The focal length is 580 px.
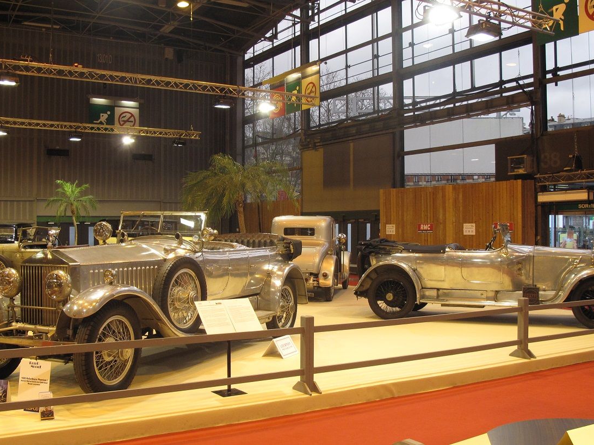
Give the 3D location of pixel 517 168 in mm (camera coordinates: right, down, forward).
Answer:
(5272, -1307, 14301)

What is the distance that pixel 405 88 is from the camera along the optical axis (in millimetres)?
17910

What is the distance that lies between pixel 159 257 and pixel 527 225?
10.6 metres

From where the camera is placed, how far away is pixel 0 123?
20866 millimetres

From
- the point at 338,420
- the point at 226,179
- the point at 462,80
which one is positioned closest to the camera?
the point at 338,420

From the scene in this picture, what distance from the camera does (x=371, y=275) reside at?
31.1 ft

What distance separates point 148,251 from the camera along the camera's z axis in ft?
19.7

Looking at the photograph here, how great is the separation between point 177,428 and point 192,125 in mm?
23922

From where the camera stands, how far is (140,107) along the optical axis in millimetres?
25574

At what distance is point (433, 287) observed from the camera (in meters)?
9.19

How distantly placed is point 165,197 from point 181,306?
21.7 m

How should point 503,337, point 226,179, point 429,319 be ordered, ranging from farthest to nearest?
1. point 226,179
2. point 503,337
3. point 429,319

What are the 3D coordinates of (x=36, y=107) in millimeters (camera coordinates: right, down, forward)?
(-11016, -4872, 23960)

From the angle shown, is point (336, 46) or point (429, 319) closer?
point (429, 319)

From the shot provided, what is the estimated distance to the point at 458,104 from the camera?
634 inches

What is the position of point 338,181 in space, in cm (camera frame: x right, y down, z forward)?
(142, -142, 2015)

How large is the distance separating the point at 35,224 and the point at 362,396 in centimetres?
2202

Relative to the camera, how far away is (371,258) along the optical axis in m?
9.97

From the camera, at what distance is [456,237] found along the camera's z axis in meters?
15.7

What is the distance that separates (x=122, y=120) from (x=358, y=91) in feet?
33.4

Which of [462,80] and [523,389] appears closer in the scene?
[523,389]

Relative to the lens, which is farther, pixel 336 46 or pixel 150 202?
pixel 150 202

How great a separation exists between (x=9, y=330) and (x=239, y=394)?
230 cm
